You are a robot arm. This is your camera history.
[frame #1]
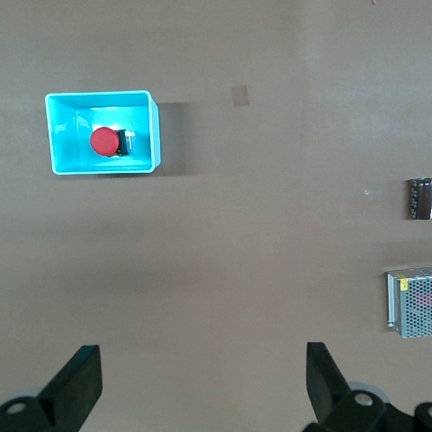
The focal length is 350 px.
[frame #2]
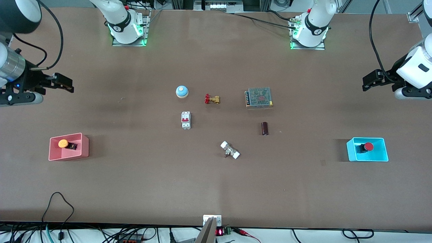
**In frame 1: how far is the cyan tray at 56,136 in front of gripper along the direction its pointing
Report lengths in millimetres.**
335 millimetres

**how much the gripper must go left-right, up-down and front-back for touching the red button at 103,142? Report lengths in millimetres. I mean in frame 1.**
157 millimetres to the left, then 139 millimetres up, then 317 millimetres forward

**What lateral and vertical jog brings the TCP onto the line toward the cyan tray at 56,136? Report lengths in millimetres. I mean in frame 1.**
231 millimetres to the left, then 151 millimetres up

